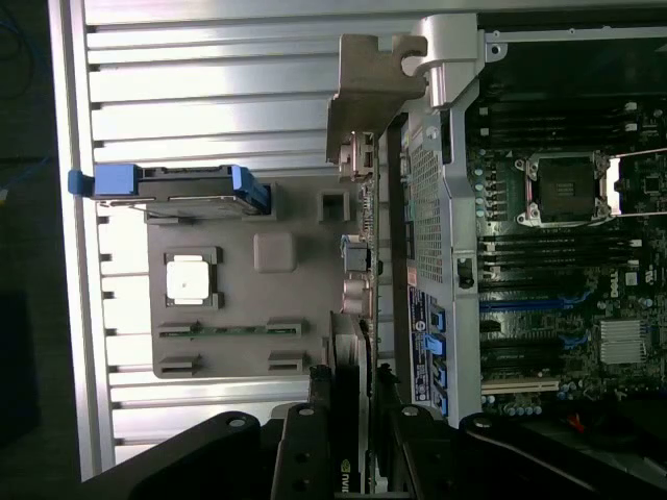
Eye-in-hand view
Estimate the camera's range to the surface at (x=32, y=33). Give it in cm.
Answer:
132.2 cm
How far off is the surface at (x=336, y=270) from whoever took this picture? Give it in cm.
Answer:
43.3 cm
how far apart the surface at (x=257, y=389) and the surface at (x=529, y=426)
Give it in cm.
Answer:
28.3 cm
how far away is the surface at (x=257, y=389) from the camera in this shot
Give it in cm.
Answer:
43.8 cm
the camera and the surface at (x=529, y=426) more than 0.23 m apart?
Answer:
yes
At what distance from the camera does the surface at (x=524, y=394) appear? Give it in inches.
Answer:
16.6 in
